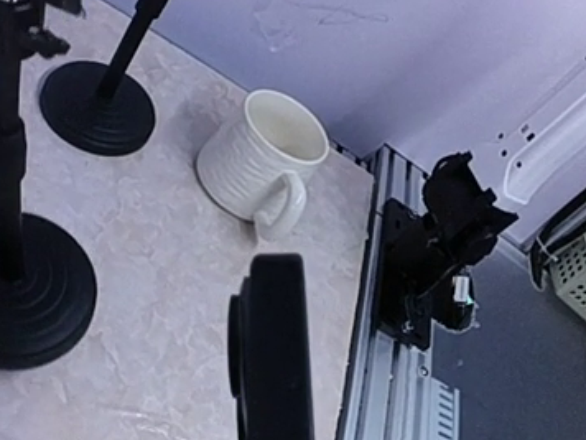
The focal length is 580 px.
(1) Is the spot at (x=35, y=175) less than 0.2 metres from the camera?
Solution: no
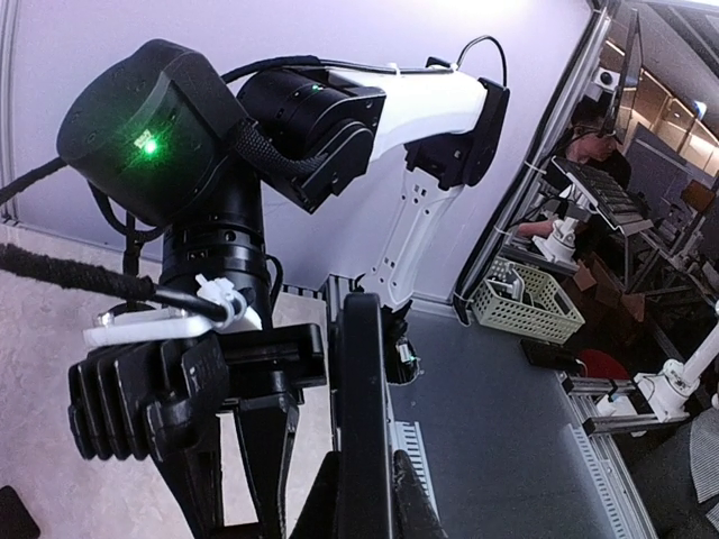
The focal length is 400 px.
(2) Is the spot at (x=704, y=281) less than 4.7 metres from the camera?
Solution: yes
